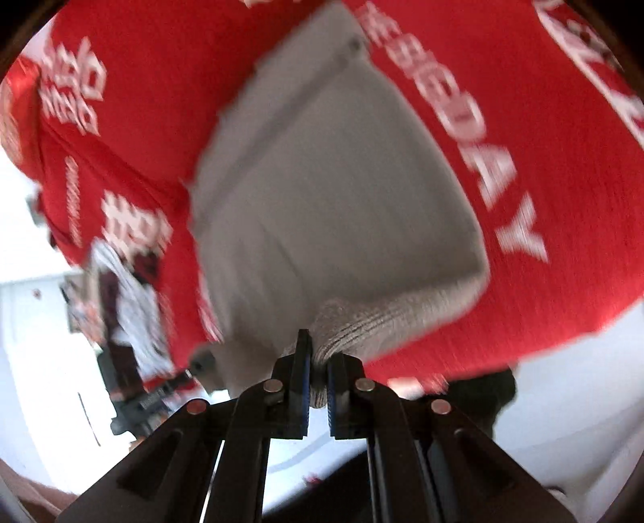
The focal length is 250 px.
Input: I'd like the distance from the camera to pixel (529, 239).
Output: 11.3 cm.
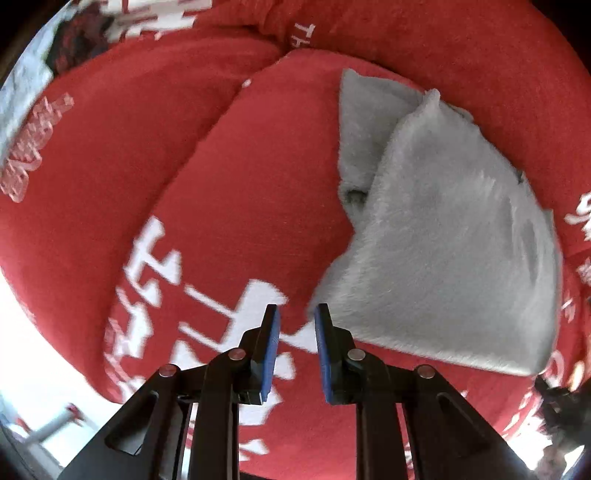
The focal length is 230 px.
Input: I'd like the distance from the camera to pixel (298, 133).
Output: 17.5 cm.
